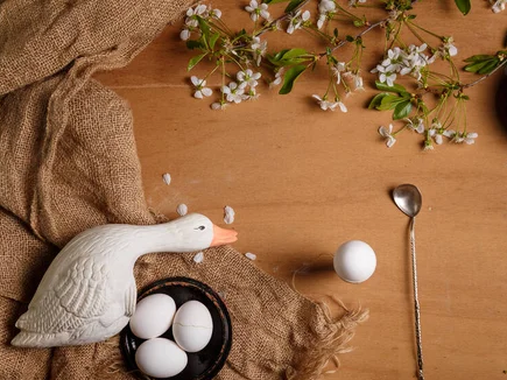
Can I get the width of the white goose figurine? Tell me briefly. The white goose figurine measures 10.0 cm across.
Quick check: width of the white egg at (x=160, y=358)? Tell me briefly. The true width of the white egg at (x=160, y=358) is 4.1 cm.
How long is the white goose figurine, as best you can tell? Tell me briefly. A ruler laid along the white goose figurine would read about 23.4 cm.
